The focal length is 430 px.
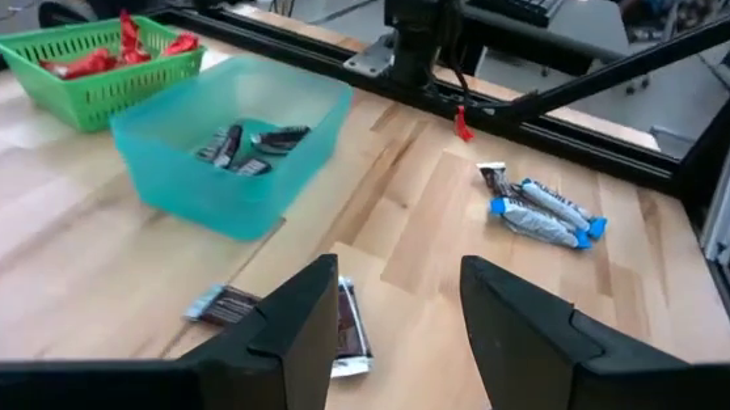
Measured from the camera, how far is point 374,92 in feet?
1.837

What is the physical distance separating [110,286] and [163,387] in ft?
0.899

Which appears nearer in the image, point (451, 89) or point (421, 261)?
point (421, 261)

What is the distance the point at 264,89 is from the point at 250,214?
0.188m

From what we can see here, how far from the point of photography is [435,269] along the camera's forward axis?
0.331m

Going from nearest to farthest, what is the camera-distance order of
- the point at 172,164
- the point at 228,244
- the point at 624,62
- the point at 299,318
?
the point at 299,318 < the point at 172,164 < the point at 228,244 < the point at 624,62

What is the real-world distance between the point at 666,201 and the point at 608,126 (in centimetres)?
17.9

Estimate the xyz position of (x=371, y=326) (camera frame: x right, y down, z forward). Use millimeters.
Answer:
(4, 80, 280)

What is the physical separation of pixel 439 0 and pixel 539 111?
0.174m

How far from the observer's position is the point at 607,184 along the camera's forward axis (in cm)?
48.9

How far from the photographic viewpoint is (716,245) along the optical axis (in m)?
0.412

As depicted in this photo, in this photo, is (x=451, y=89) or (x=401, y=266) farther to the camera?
(x=451, y=89)

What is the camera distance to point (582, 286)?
0.348 meters

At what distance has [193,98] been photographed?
37.1cm

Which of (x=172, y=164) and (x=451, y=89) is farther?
(x=451, y=89)

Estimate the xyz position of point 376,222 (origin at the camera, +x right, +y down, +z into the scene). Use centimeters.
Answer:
(1.0, 1.4, 36.2)

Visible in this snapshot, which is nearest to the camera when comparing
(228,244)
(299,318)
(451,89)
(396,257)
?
(299,318)

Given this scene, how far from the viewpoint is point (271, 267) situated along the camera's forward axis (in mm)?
302

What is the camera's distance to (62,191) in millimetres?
320

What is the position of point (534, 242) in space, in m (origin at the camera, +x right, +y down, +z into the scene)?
(0.151, 0.034, 0.380)

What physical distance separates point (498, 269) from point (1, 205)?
353mm

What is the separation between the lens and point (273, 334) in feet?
0.213

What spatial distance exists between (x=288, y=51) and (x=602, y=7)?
912 mm
